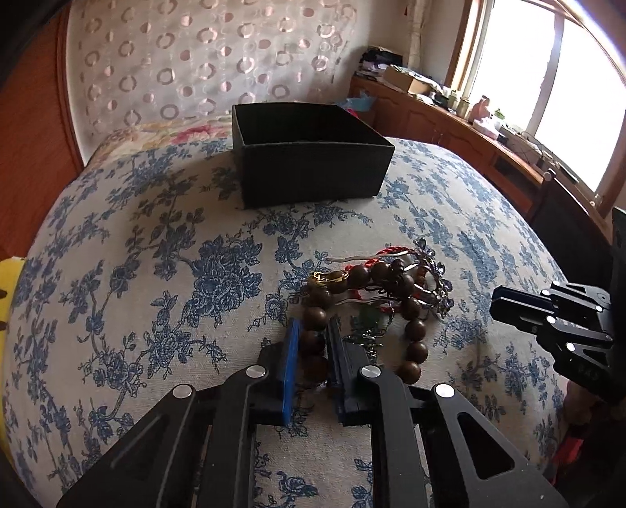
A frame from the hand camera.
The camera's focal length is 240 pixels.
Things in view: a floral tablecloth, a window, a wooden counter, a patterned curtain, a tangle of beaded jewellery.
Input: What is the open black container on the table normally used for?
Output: It is used for holding or storing things.
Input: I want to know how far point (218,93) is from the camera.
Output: 1447 mm.
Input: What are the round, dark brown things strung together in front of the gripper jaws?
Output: Beads of a bracelet
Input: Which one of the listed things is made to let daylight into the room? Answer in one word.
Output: Window
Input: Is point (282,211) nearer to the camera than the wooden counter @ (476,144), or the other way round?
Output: Point (282,211).
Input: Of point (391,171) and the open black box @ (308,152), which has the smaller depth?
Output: The open black box @ (308,152).
